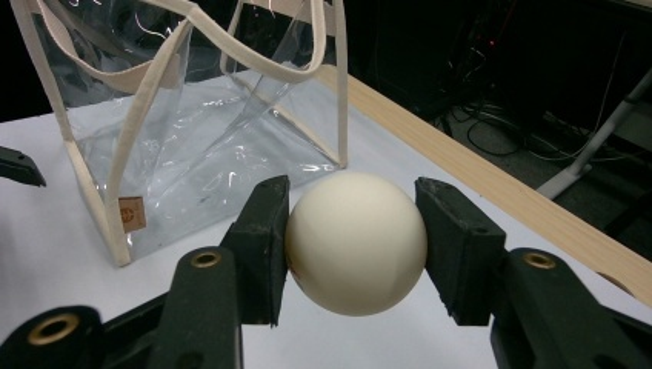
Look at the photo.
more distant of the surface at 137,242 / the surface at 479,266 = surface at 137,242
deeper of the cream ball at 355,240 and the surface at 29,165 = surface at 29,165
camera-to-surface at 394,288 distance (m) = 0.08
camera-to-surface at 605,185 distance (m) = 1.41
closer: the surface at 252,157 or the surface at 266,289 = surface at 266,289
